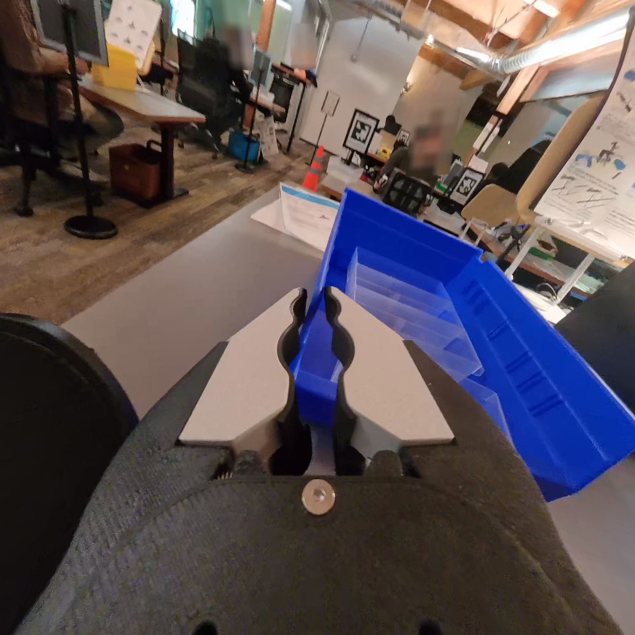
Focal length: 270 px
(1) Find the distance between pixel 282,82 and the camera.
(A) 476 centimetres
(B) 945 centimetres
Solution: (A) 476 centimetres
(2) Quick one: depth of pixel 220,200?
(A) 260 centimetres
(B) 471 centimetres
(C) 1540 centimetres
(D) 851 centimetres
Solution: (A) 260 centimetres
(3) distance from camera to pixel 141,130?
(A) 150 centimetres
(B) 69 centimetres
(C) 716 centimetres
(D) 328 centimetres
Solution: (D) 328 centimetres
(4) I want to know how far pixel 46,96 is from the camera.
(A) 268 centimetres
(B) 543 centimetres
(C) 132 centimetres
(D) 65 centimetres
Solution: (C) 132 centimetres
